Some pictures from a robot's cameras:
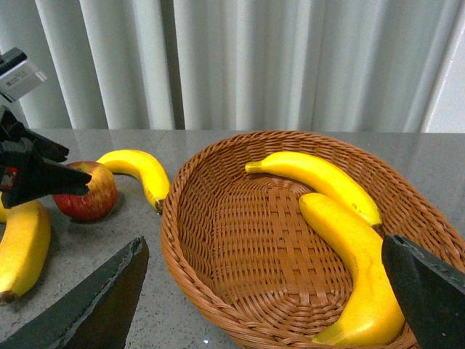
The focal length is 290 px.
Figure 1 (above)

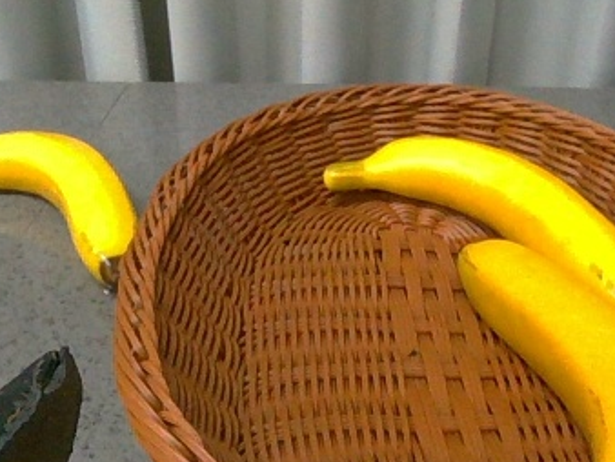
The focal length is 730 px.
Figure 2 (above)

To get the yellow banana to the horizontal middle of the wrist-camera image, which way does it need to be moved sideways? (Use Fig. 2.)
left
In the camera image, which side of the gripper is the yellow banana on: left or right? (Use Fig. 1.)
right
